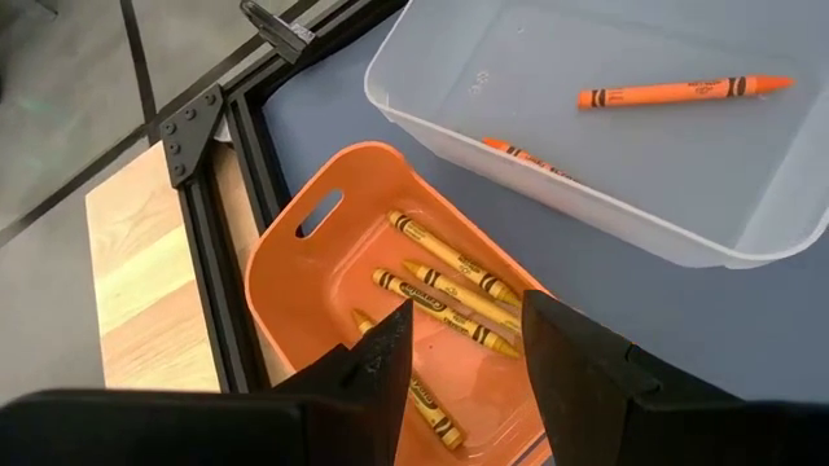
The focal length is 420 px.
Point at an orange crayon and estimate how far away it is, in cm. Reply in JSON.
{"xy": [753, 84], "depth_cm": 19.6}
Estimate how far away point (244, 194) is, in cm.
30.1
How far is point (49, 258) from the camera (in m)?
1.824
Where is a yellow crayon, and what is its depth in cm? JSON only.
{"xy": [464, 325], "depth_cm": 21.5}
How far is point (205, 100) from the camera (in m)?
0.312
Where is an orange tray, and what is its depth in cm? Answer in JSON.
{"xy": [308, 284], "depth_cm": 24.0}
